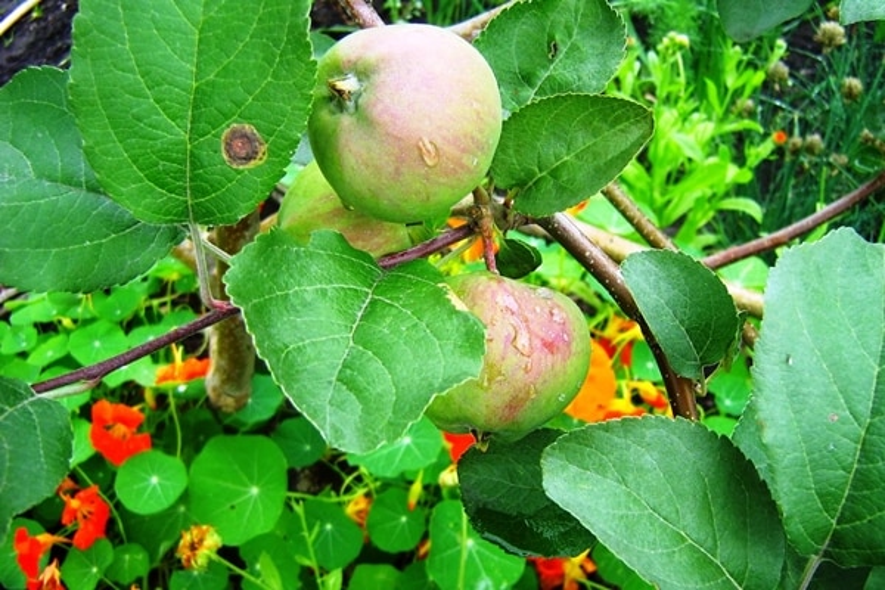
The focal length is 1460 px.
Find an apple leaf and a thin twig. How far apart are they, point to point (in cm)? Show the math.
Apple leaf: pixel (353, 334), depth ≈ 42.2 cm
Thin twig: pixel (137, 350), depth ≈ 48.9 cm
Gap in the image plane ≈ 7.7 cm
Depth gap = 48.9 - 42.2 = 6.7 cm
Total distance = sqrt(gap in the image plane^2 + depth gap^2) = sqrt(7.7^2 + 6.7^2) = 10.2 cm
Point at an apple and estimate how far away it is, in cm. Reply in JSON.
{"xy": [404, 120], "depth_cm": 42.2}
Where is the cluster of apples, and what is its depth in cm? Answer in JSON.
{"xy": [418, 174], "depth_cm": 42.9}
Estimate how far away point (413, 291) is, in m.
0.442
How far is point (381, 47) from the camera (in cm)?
42.9
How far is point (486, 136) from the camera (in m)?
0.441
